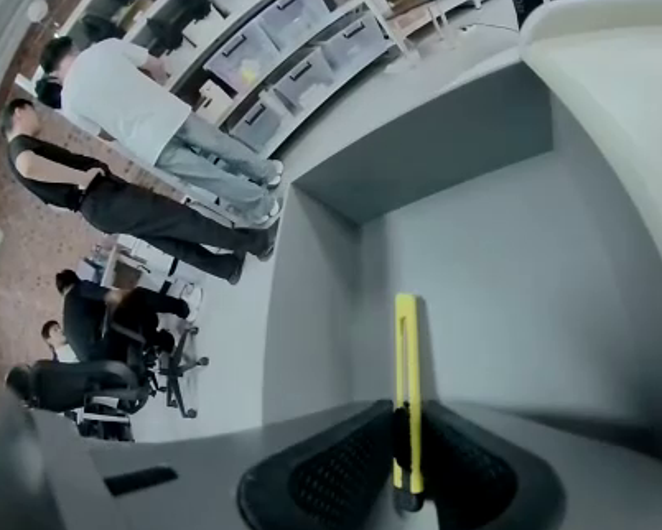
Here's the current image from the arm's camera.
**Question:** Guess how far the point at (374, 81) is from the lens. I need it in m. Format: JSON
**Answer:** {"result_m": 1.76}

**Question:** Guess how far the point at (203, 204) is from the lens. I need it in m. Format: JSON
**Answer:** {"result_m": 2.09}

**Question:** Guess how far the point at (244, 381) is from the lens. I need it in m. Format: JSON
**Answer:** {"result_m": 1.35}

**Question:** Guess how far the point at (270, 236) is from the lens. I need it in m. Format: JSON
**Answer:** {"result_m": 1.54}

